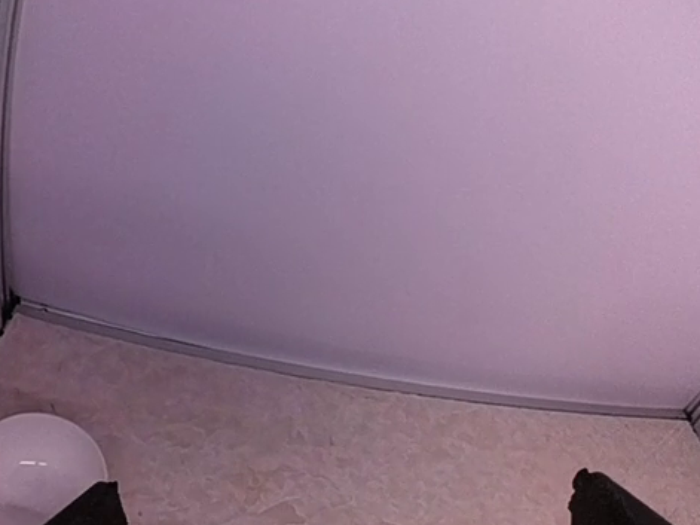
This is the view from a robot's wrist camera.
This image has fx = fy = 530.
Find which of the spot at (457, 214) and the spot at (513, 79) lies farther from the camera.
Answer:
I'd go with the spot at (457, 214).
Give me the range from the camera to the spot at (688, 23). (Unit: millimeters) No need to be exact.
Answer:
Looks like 462 millimetres.
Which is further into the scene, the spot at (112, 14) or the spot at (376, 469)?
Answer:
That would be the spot at (376, 469).
